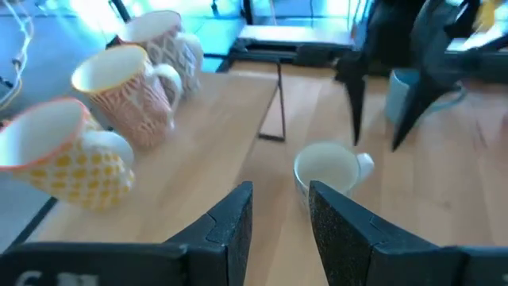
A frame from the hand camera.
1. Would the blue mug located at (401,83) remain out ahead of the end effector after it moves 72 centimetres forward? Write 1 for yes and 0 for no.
0
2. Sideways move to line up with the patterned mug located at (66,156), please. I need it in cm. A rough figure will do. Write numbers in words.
Left: seventeen centimetres.
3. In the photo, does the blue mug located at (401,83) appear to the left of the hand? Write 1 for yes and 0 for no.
0
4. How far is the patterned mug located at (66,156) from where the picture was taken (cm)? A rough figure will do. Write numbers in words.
Twenty-two centimetres.
